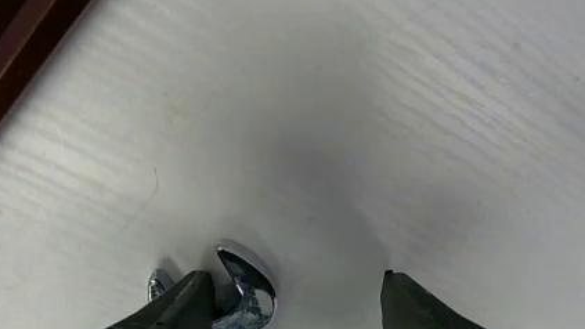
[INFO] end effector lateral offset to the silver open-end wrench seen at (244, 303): 1.4 centimetres left.
